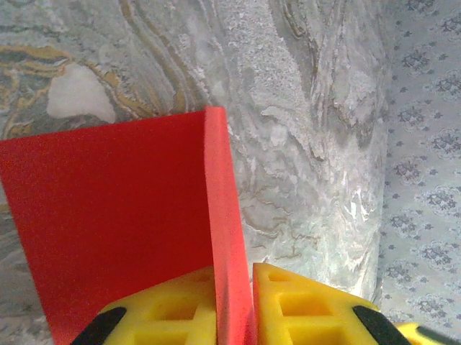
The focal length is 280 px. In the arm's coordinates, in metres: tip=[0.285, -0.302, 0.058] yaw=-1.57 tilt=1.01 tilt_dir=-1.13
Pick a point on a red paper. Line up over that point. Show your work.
Red paper: at (119, 213)
Spot straight below the gripper: (154, 252)
Gap right in the picture: about -0.015 m
Gap up in the picture: about 0.019 m
Picture right, in the arm's axes = (cos(yaw), sin(yaw)) = (cos(-1.57), sin(-1.57)) = (0.001, -1.000)
Picture up, in the arm's axes = (-sin(yaw), cos(yaw)) = (1.000, 0.001)
Move = gap right * picture right + gap up * picture up = -0.015 * (0.001, -1.000) + 0.019 * (1.000, 0.001) = (0.019, 0.015) m
New position = tip + move = (0.285, -0.302) + (0.019, 0.015) = (0.304, -0.287) m
Length of the move = sqrt(0.019^2 + 0.015^2) = 0.024 m
Already lined up (within 0.02 m)? 0.024 >= 0.02, so no
